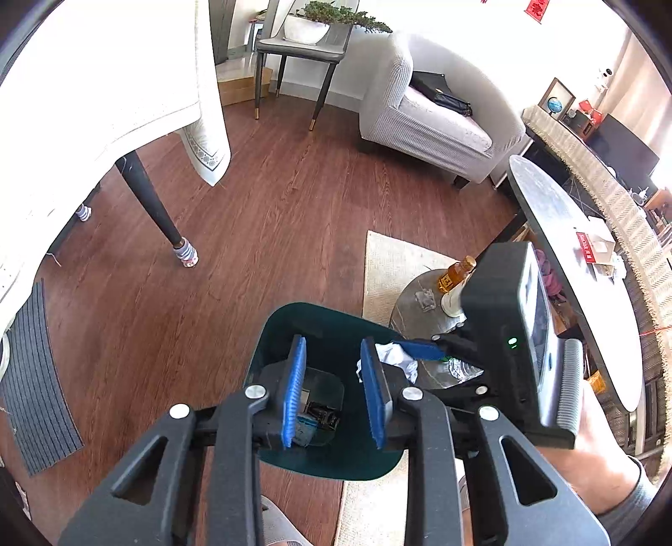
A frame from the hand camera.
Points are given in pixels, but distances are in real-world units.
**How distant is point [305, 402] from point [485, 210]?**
1.322 metres

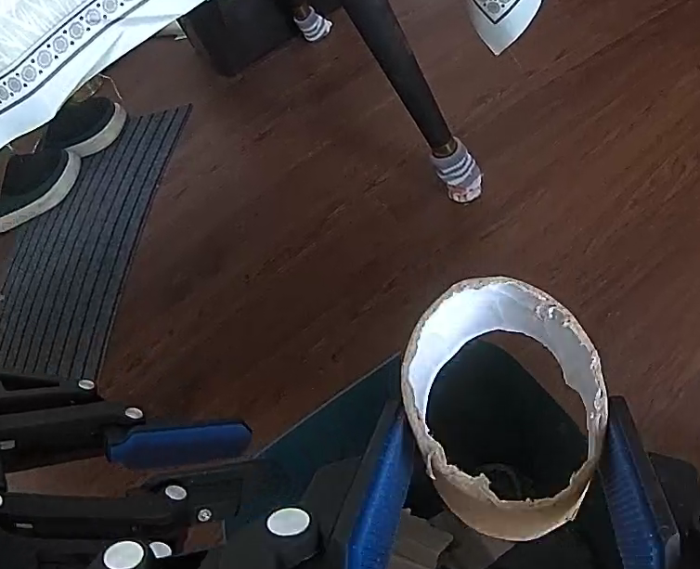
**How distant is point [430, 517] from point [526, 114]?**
0.584 metres

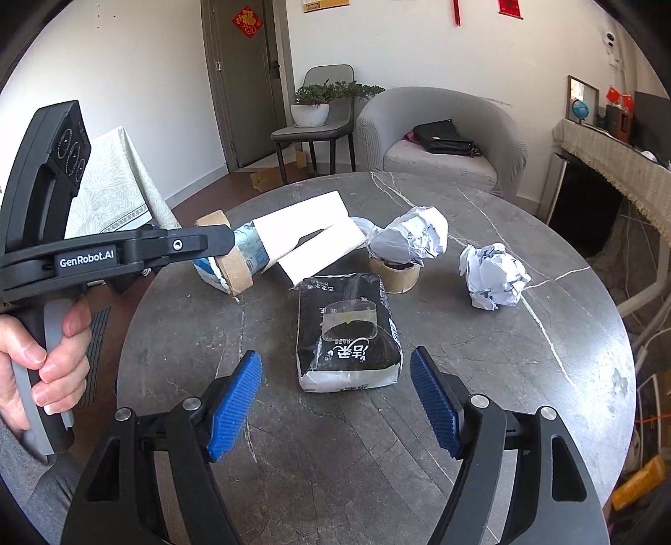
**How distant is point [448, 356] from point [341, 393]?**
0.070 metres

